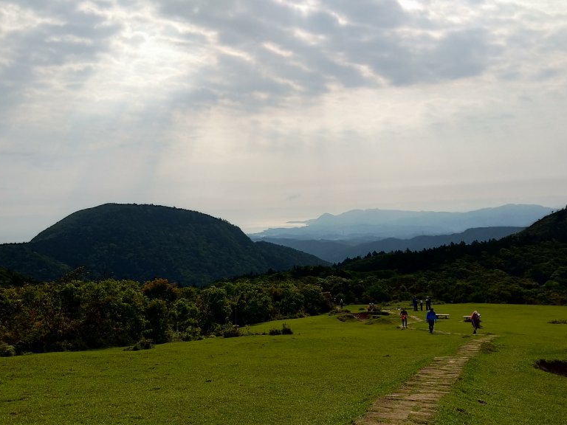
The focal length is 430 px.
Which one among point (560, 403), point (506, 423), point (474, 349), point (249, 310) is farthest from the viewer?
point (249, 310)

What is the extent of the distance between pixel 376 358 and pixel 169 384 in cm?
1362

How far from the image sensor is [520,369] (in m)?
25.1

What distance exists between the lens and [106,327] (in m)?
42.0

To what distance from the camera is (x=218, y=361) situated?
28.6 meters

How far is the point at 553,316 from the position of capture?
53.9 metres

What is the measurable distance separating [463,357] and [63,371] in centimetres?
2470

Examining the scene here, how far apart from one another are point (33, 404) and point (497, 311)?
59.8m

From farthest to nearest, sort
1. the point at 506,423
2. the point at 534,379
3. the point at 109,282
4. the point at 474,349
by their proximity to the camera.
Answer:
the point at 109,282 > the point at 474,349 > the point at 534,379 > the point at 506,423

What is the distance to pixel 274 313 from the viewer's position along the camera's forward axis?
231 ft

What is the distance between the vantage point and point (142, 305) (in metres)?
44.3

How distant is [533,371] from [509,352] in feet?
19.8

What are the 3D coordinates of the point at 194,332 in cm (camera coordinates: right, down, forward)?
(-999, 1349, 4778)

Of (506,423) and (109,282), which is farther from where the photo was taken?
(109,282)

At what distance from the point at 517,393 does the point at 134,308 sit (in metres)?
34.7

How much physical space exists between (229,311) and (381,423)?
148 feet

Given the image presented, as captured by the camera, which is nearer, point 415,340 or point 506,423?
point 506,423

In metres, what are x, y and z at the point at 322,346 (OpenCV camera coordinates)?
(3.14, 10.79, 34.44)

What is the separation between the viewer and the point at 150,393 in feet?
64.9

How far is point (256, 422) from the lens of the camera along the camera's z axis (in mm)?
15442

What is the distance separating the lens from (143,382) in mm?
22229

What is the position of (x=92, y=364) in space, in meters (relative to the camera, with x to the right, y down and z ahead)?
(-12.25, 9.81, 27.22)

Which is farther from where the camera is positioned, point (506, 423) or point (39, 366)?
point (39, 366)
